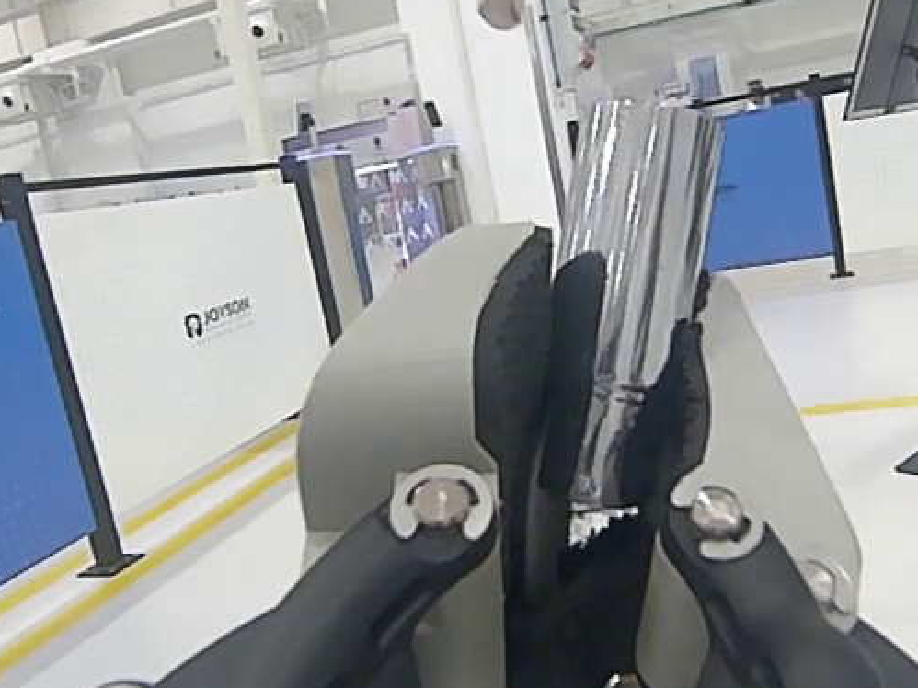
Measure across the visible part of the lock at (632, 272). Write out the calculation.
Actual size ≈ 5.3 cm
Edges: (603, 513), (653, 102)
Size in pixels = √((653 - 603)² + (513 - 102)²) = 414 px
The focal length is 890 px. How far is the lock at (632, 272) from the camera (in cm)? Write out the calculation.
Distance = focal length · actual size / size in pixels = 890 · 5.3 / 414 = 11.4 cm
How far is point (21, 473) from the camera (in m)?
2.42
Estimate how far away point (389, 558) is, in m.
0.09
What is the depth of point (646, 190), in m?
0.12
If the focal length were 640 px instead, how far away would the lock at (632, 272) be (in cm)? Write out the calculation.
Distance = focal length · actual size / size in pixels = 640 · 5.3 / 414 = 8.2 cm
